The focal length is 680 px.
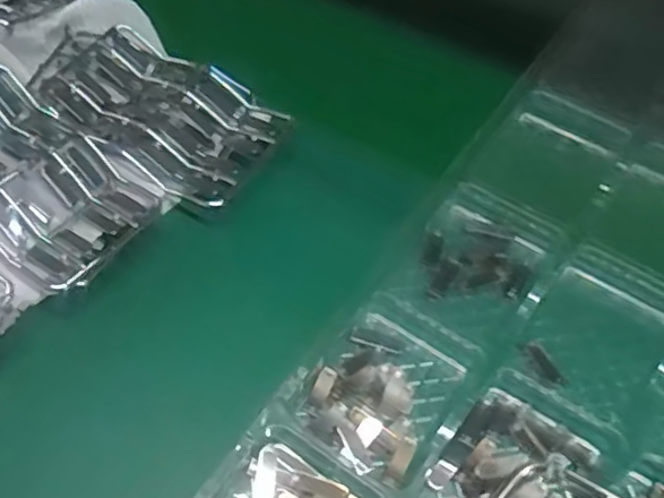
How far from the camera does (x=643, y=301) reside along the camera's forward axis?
415 millimetres

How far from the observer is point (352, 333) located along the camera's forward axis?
371 mm

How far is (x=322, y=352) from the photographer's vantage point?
35.7 cm

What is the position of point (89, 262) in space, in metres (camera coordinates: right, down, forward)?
(-0.131, 0.007, 0.351)

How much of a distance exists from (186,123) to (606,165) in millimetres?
257

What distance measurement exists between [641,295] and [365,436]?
17.7 cm

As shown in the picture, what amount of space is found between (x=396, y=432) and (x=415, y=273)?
0.316 feet

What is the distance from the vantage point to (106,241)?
0.360 meters

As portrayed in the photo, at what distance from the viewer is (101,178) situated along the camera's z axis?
39.1 cm

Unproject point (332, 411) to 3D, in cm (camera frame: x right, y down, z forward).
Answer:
(-0.1, 8.3, 34.4)

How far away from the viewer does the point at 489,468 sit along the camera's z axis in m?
0.342

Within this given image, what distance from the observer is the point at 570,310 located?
0.406 meters

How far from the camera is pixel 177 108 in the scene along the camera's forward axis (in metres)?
0.430

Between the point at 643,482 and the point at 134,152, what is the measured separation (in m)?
0.323

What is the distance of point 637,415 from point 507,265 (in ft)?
0.329

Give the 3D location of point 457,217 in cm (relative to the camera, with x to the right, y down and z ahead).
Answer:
(6.8, -1.5, 42.9)

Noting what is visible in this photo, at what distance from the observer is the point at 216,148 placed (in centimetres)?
43.4
